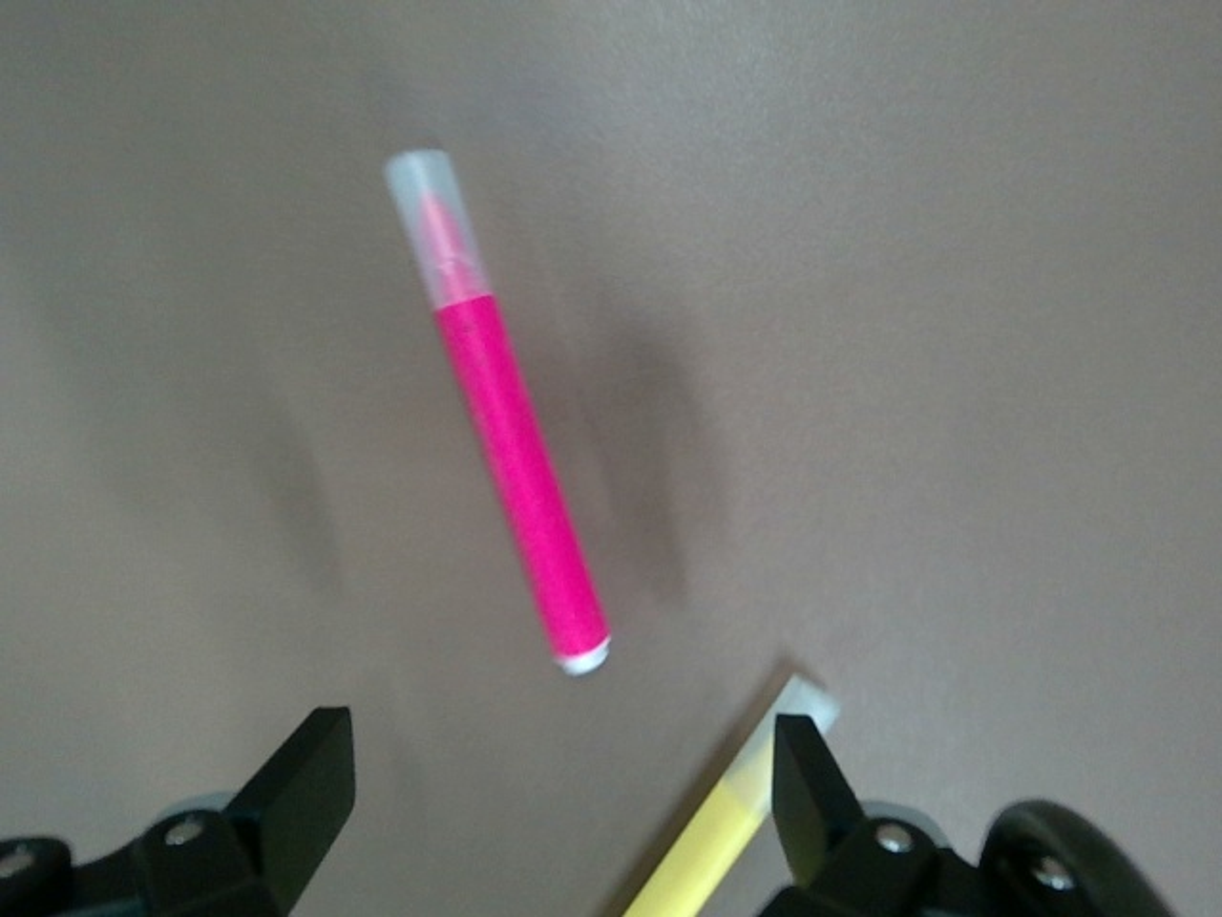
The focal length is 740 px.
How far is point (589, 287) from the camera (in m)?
0.18
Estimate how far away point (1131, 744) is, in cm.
20.2
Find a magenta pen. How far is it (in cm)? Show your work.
Position in the image: (422, 180)
Edge pixels: (412, 152), (588, 671)
Apparent span = sqrt((588 - 412)^2 + (671 - 152)^2) = 548 px
Actual span ≈ 13.6 cm
Distance = focal length * actual span / apparent span = 740 * 13.6 / 548 = 18.4 cm
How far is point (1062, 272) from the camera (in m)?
0.18
